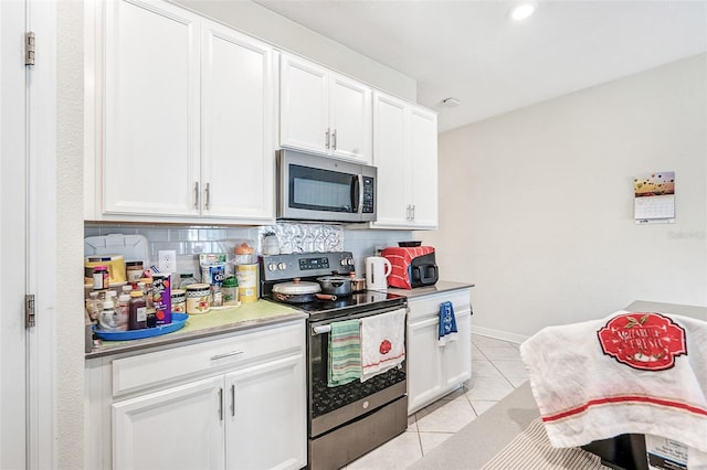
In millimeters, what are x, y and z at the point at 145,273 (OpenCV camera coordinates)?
(-943, 173, 1530)

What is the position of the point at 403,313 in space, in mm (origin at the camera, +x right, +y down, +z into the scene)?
(316, 496, 2121)

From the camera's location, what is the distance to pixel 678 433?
529 millimetres

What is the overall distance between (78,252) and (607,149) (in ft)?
13.2

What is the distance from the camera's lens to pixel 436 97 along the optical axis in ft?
11.7

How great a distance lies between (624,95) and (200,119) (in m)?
3.64

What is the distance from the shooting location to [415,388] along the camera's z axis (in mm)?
2279

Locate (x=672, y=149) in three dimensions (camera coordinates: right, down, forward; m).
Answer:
(2.68, -0.72, 2.84)

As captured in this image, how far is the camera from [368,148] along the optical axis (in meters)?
2.47

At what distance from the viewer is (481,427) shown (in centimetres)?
79

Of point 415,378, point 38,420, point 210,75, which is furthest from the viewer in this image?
point 415,378

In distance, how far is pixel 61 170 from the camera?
101 centimetres

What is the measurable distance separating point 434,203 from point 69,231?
255 centimetres

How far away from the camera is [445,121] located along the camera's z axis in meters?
4.30

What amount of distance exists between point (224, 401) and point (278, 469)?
47cm

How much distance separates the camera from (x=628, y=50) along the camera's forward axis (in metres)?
2.67

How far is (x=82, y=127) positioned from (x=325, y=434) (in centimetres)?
170

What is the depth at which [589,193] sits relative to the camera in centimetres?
333

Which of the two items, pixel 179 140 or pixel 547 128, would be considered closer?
pixel 179 140

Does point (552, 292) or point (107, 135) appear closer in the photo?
point (107, 135)

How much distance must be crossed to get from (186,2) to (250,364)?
2.10m

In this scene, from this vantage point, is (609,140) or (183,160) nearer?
(183,160)

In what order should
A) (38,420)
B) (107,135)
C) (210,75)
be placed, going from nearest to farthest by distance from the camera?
(38,420) < (107,135) < (210,75)
